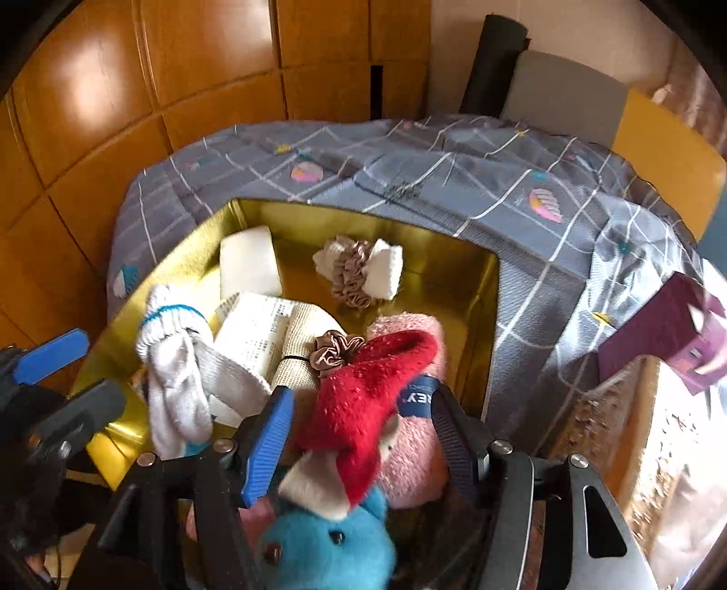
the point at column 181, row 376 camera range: 4.8 in
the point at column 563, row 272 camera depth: 9.1 in
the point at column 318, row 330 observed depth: 6.7 in
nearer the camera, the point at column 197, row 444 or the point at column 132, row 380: the point at column 197, row 444
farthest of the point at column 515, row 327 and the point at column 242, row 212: the point at column 242, row 212
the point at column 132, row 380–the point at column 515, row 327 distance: 12.5 in
